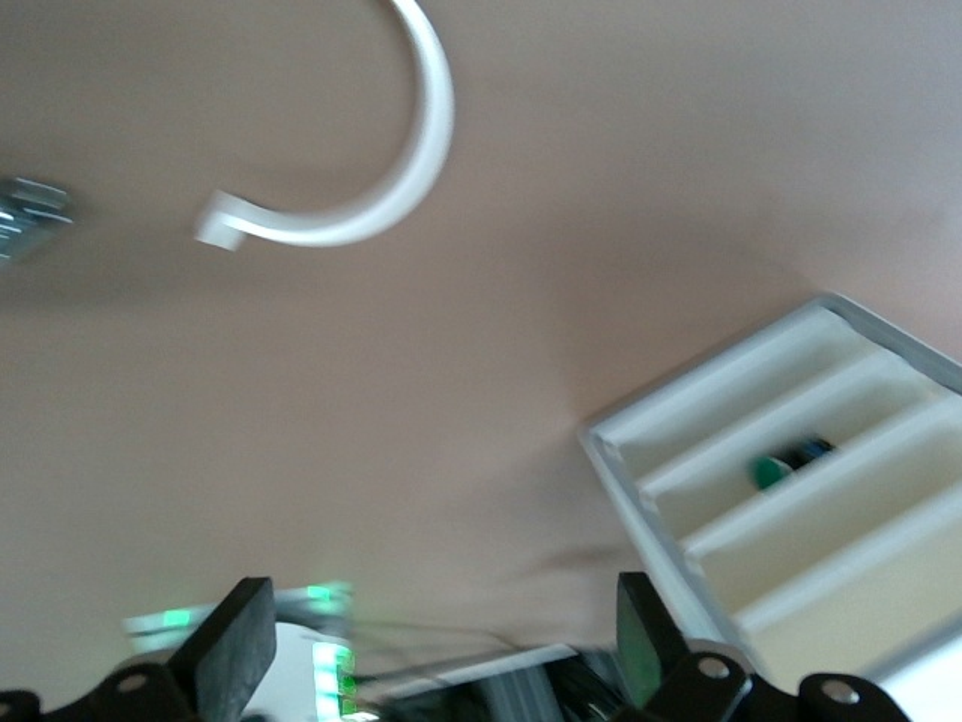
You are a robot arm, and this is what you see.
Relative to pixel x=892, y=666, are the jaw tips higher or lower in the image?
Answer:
The jaw tips are higher in the image.
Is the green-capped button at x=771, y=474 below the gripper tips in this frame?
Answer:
No.
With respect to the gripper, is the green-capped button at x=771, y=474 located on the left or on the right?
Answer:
To bring the tool in line with the green-capped button at x=771, y=474, nudge it right.
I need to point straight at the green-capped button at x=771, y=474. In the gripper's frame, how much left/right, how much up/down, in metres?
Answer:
The in-plane displacement from the gripper axis to the green-capped button at x=771, y=474 amounts to 0.266 m right and 0.065 m down.
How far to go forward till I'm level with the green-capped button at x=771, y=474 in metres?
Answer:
Along where the gripper points, the separation between its tips and the green-capped button at x=771, y=474 is 0.352 m.
